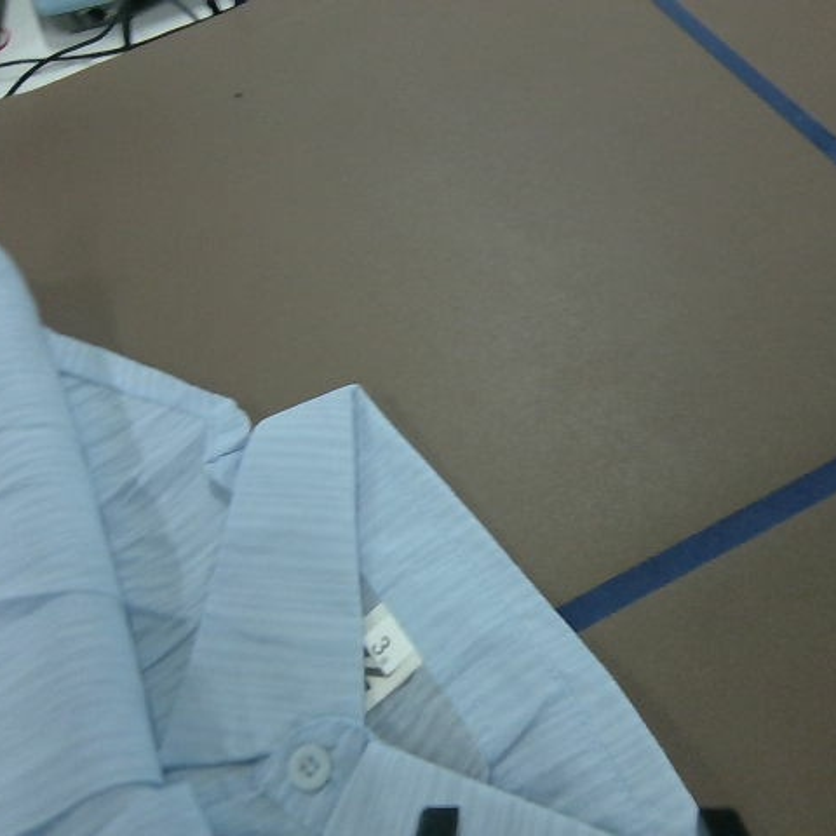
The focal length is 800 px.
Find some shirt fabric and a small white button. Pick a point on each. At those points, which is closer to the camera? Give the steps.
Shirt fabric: pixel (168, 566), depth ≈ 27.6 cm
Small white button: pixel (310, 765), depth ≈ 23.2 cm
Depths: 23.2 < 27.6
Answer: small white button
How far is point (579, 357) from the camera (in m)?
0.301
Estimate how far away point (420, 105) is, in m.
0.391
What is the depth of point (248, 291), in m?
0.341
